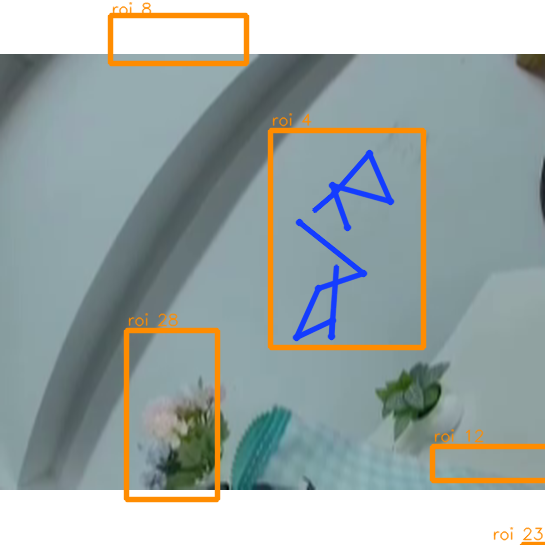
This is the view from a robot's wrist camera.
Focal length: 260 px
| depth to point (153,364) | 25.9 inches |
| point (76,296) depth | 22.7 inches |
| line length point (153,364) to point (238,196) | 21.2 inches |
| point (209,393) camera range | 15.7 inches |
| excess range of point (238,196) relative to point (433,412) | 21.6 inches |
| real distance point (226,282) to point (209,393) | 14.0 inches |
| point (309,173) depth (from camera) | 30.8 inches |
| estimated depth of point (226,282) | 27.8 inches |
